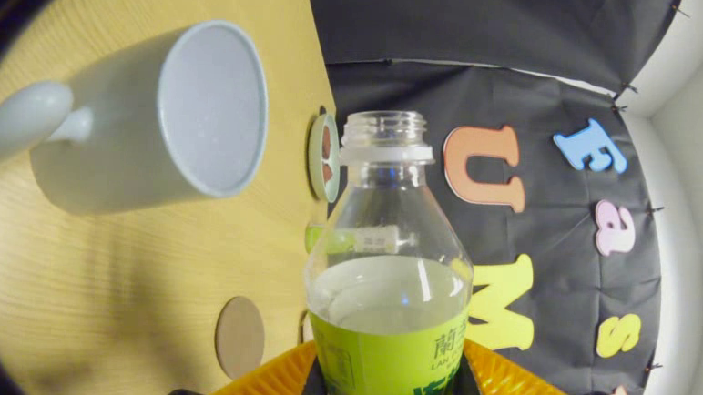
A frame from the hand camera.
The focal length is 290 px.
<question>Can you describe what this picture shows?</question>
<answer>A gripper holds a clear plastic bottle with a green label over a wooden table with a pale mug and a brown disc on it, and colourful letters hang on a black backdrop.</answer>
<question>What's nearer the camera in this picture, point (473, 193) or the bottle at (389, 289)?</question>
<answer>bottle at (389, 289)</answer>
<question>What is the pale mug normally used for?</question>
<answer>Drinking beverages.</answer>
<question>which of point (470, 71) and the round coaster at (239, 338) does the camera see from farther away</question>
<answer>point (470, 71)</answer>
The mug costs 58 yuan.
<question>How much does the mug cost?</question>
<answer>The mug costs 58 yuan.</answer>
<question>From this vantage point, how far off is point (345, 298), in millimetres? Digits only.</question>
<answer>91</answer>
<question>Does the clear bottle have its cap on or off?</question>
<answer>The bottle's cap is off.</answer>
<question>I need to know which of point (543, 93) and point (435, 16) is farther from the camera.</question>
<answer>point (543, 93)</answer>
